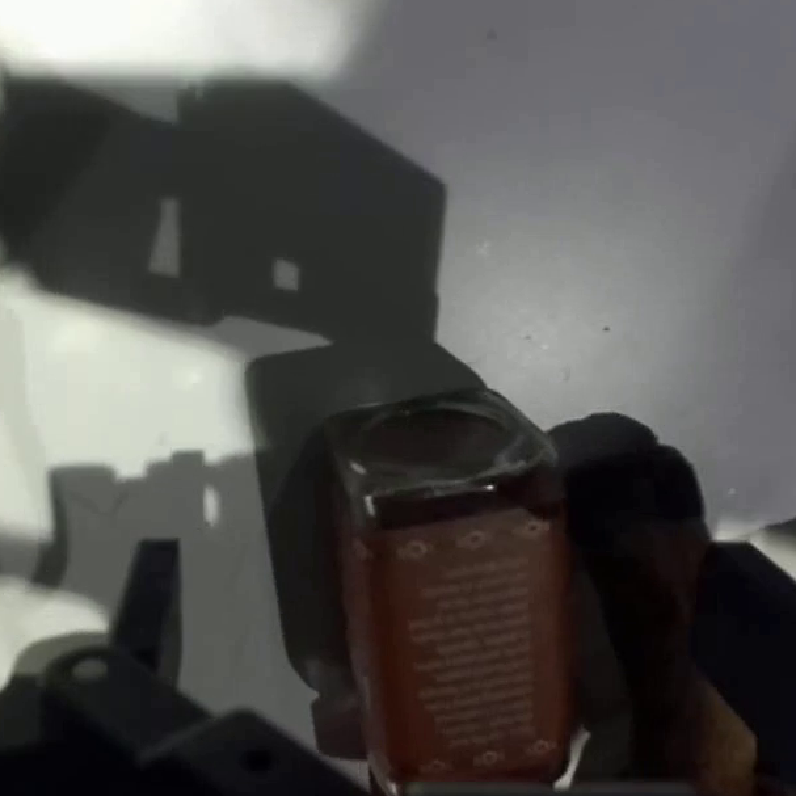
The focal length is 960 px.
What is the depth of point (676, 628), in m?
0.20
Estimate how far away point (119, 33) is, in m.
0.18
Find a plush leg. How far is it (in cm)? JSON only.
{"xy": [652, 561], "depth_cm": 20.4}
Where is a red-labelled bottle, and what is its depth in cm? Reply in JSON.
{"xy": [458, 645], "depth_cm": 19.4}
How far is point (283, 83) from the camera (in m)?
0.19
